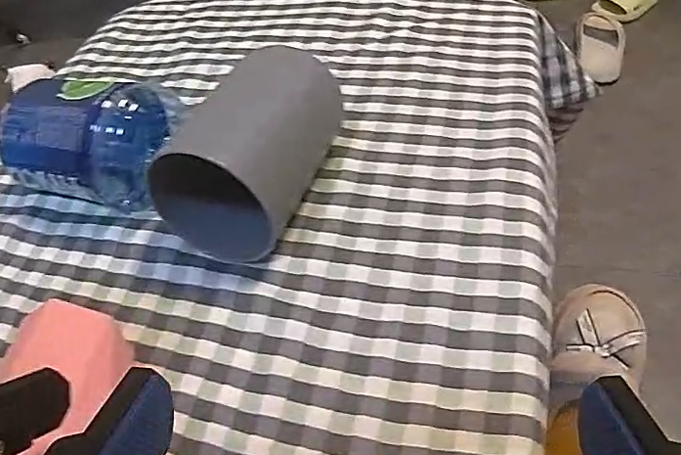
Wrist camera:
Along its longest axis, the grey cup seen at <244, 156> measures 11cm.
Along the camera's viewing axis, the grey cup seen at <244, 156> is 26cm out.
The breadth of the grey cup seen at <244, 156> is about 7cm.
